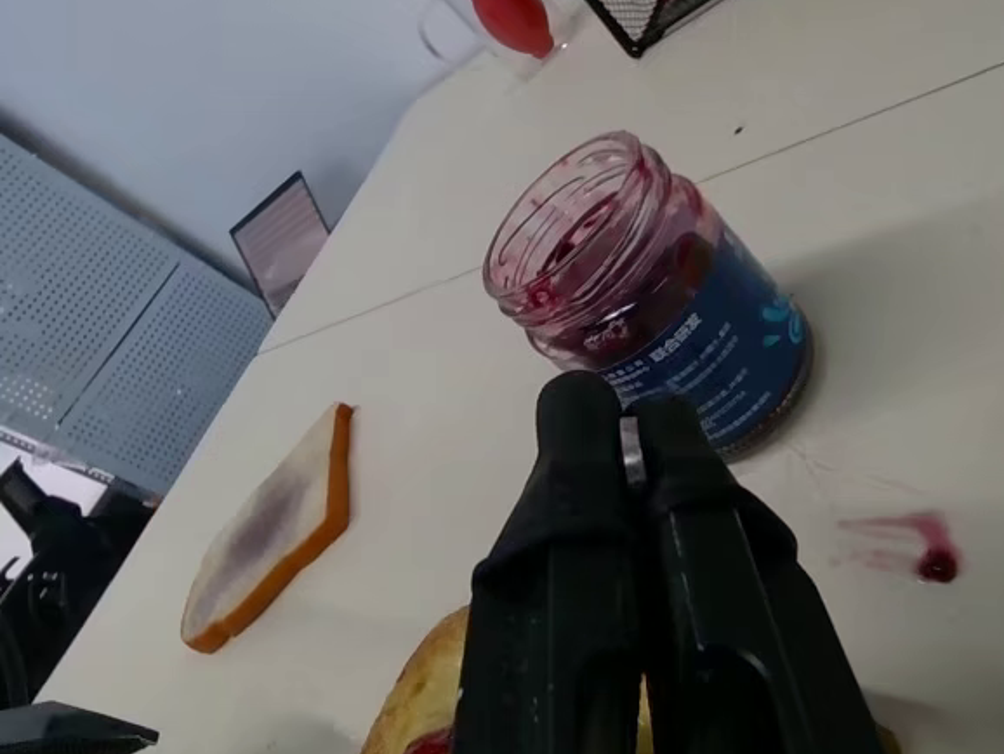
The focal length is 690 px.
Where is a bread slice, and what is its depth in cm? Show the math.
Position in the image: (296, 515)
Edges: (183, 641), (346, 457)
Apparent size = sqrt((346 - 183)^2 + (641 - 457)^2) = 246 px
Real size ≈ 13.8 cm
Distance from the camera = focal length * real size / apparent size = 690 * 13.8 / 246 = 38.7 cm
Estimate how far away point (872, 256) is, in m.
0.201
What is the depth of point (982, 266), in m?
0.174
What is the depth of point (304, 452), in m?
0.415
